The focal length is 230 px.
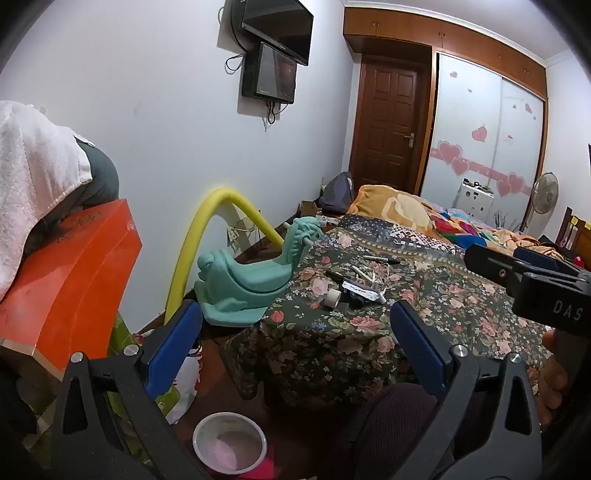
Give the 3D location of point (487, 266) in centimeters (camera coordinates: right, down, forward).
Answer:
(12.1, 1.8, 10.4)

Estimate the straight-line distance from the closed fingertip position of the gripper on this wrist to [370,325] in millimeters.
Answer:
323

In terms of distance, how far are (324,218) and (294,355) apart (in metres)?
1.657

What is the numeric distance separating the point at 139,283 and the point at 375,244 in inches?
33.98

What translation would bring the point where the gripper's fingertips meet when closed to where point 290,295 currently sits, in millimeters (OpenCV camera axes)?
(-11, 85, 337)

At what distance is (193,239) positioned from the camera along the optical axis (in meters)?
0.874

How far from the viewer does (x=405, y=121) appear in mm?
2387

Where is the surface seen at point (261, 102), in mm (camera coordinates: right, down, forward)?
(-184, -734, 1059)

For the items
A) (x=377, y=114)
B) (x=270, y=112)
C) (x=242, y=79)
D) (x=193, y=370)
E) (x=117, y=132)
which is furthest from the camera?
(x=377, y=114)

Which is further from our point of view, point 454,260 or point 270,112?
point 270,112

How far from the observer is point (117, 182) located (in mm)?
368

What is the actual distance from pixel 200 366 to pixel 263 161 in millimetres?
1102

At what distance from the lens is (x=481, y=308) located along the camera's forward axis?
453mm

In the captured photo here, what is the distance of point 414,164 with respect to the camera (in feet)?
8.193

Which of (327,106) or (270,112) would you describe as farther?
(327,106)

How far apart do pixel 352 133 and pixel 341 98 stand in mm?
597

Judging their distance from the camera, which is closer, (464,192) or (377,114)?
(464,192)

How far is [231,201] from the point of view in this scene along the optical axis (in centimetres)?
103.7

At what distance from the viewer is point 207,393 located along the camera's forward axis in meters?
0.627

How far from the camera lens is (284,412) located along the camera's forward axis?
0.603 meters

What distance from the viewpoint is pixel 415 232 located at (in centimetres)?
74.1

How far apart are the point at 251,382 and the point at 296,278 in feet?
0.944

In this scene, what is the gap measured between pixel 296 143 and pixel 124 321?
1.530m

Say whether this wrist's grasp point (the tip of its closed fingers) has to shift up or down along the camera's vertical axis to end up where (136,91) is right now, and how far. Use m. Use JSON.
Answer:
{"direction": "up", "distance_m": 0.487}

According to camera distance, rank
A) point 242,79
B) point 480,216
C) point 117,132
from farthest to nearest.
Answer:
1. point 480,216
2. point 242,79
3. point 117,132

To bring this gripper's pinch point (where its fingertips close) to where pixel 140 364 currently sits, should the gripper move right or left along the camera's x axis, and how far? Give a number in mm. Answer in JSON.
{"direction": "left", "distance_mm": 61}

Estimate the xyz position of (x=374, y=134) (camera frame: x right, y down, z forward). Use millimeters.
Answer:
(1036, -1363, 2653)
